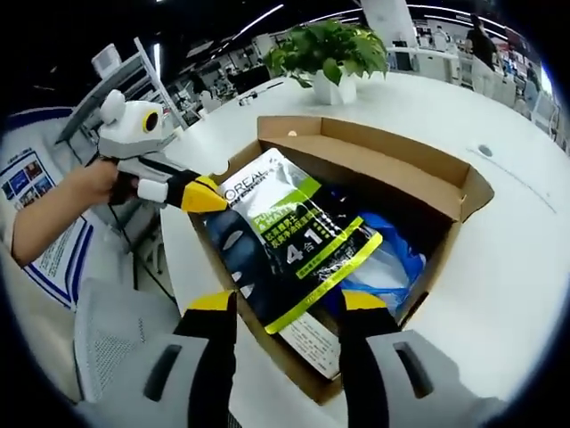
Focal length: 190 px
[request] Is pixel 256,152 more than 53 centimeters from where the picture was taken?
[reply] No.
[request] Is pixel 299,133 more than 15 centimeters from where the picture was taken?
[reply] Yes.
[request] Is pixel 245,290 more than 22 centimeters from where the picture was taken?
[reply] No.
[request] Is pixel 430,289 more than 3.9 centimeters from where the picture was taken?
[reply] Yes.
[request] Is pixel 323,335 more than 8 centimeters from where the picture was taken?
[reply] Yes.
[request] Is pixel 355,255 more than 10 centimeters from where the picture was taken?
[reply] Yes.
